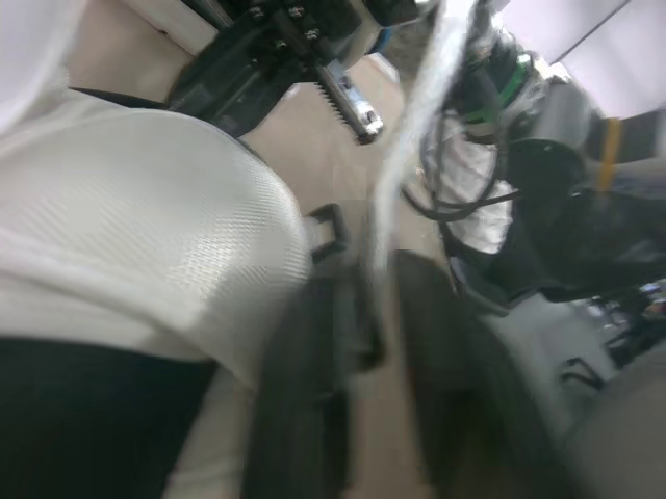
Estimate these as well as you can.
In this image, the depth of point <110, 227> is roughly 7.6 cm.
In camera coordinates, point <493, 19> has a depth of 24.7 cm.
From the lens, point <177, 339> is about 7.4 cm away.
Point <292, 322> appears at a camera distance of 7.4 cm.
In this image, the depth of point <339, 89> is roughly 17.4 cm.
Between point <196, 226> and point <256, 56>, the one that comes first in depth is point <196, 226>.
